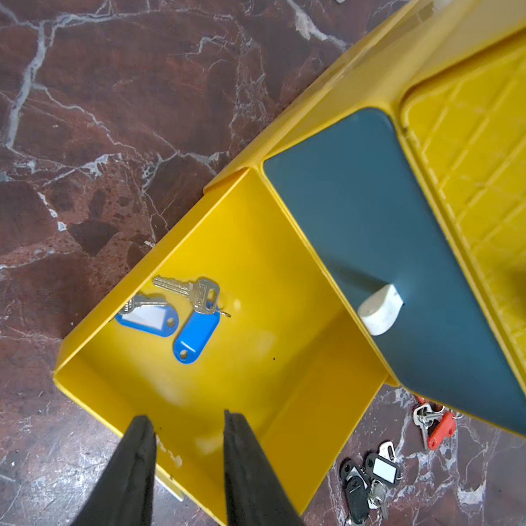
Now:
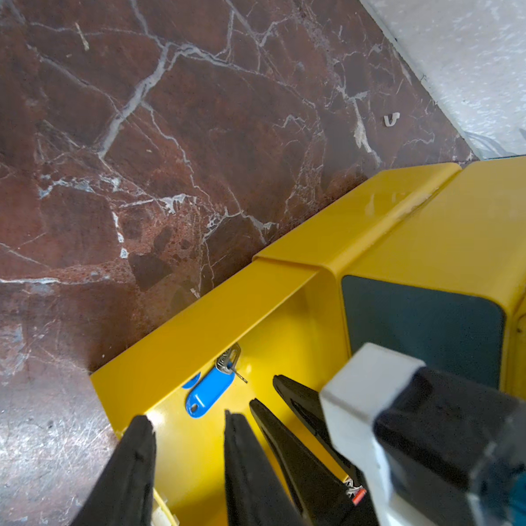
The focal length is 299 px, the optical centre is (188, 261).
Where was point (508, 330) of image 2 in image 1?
[400, 135]
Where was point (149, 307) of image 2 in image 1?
[104, 269]
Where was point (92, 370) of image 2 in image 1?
[63, 338]
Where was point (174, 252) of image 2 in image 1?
[114, 211]
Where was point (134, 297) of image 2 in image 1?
[85, 263]
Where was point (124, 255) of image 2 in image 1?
[62, 227]
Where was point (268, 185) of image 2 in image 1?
[201, 116]
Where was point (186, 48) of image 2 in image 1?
[61, 19]
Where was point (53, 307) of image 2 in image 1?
[9, 290]
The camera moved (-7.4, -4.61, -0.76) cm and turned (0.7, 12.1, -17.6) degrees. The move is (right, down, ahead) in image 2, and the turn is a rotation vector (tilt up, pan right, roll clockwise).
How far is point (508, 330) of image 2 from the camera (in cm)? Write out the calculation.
In image 1: (400, 135)
Lens distortion: small, but non-square pixels can throw off triangulation
Depth by eye ≈ 12.2 cm
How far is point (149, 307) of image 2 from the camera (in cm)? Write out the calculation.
In image 1: (104, 269)
Lens distortion: small
With the camera's turn undone = (104, 269) rotated by (-0.7, -12.1, 17.6) degrees = (33, 235)
Shift in x = 33 - 149 = -116 px
Pixels from centre = 33 - 188 = -155 px
Depth = (focal length × move right - pixels from centre × move ahead) / shift = (299 × (-7.4) - (-155) × (-0.76)) / (-116) = (-2212.6 - 117.8) / (-116) = -2330.4 / (-116) = 20.1 cm
